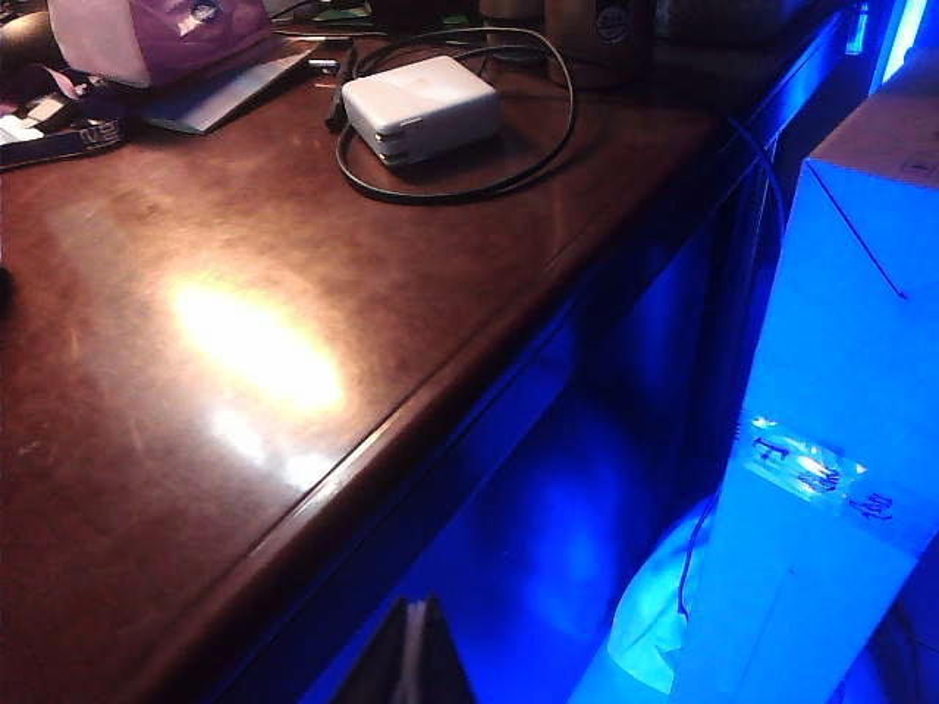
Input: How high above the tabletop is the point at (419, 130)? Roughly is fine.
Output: 20 millimeters
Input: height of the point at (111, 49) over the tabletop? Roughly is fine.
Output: 48 millimeters
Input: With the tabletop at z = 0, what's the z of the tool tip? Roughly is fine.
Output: 88 millimeters
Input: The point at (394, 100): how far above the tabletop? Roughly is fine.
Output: 29 millimeters
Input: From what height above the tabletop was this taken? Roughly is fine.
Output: 178 millimeters
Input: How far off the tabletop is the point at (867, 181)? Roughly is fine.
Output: 27 millimeters
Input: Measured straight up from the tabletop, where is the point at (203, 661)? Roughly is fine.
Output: 0 millimeters
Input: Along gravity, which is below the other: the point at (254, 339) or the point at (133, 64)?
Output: The point at (254, 339)
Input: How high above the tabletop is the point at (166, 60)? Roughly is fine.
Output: 35 millimeters
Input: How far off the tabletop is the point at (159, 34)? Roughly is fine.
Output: 53 millimeters
